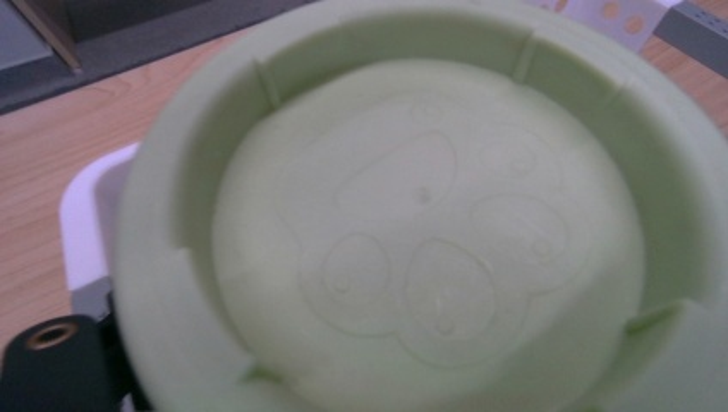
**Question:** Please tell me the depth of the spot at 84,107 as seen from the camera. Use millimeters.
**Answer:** 248

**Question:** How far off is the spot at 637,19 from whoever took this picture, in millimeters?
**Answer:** 179

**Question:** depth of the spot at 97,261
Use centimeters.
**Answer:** 11.0

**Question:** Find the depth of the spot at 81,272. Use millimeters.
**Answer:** 108

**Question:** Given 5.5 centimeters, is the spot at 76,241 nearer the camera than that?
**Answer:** no

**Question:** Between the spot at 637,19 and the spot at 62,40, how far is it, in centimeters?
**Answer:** 152.1

